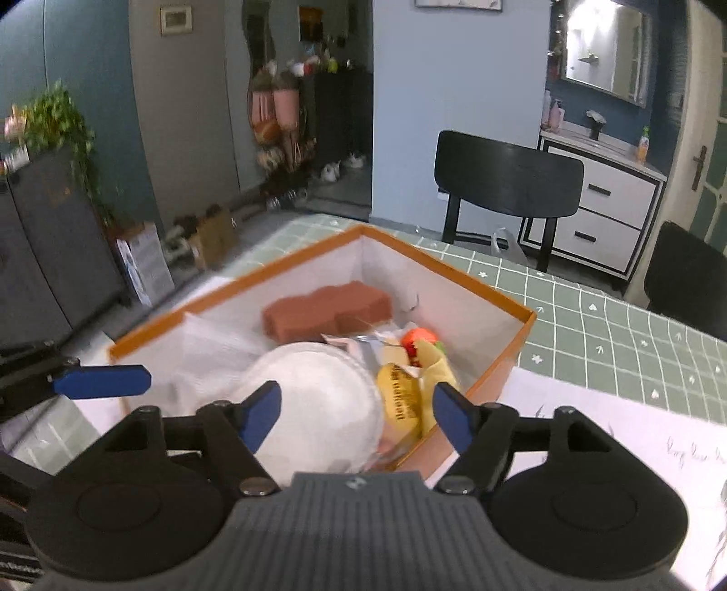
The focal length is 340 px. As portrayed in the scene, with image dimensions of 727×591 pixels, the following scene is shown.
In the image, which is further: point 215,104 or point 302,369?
point 215,104

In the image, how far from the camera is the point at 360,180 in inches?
109.99

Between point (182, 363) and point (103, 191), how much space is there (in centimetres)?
156.9

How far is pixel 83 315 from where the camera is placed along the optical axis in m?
1.25

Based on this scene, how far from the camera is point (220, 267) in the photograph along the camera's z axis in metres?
1.77

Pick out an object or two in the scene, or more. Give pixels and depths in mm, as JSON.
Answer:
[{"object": "yellow soft toy", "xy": [405, 396], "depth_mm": 248}, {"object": "green checked desk", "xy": [614, 331], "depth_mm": 387}, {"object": "brown sponge block", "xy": [327, 313], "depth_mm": 300}]

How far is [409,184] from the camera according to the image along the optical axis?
6.060 ft

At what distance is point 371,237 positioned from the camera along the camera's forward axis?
36.5 cm

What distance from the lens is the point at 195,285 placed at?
1.64m

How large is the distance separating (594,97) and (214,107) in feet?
8.08

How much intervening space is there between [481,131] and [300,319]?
161.4cm

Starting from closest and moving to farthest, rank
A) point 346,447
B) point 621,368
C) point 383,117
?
point 346,447 < point 621,368 < point 383,117

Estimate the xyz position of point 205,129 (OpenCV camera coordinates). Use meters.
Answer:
(-1.058, -1.200, 1.877)

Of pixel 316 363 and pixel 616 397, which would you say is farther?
pixel 616 397

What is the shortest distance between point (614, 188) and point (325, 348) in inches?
72.06

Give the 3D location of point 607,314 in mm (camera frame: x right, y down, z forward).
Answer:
(373, 11, 417)

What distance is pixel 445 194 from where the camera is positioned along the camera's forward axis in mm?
1782

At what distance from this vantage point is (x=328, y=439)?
0.22 meters
